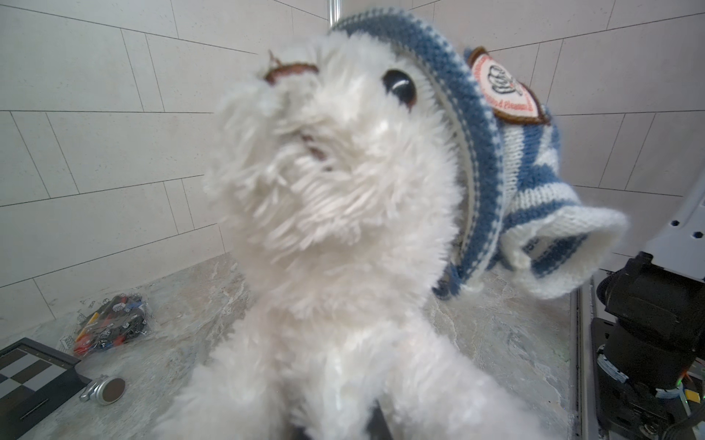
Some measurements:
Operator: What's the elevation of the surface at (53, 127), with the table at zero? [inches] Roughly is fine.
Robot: It's 12 inches up.
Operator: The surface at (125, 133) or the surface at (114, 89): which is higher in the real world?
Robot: It's the surface at (114, 89).
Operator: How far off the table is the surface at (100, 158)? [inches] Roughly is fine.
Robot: It's 10 inches up.
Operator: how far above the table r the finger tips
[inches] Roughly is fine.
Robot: The tips are 8 inches up.
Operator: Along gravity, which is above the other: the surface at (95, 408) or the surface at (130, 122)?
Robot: It's the surface at (130, 122).
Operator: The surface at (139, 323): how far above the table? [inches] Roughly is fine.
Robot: Its height is 1 inch.
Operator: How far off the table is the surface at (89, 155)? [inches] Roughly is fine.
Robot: Its height is 10 inches.
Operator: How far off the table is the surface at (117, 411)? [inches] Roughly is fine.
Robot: It's 0 inches up.
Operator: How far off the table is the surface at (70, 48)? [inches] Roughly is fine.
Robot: Its height is 16 inches.
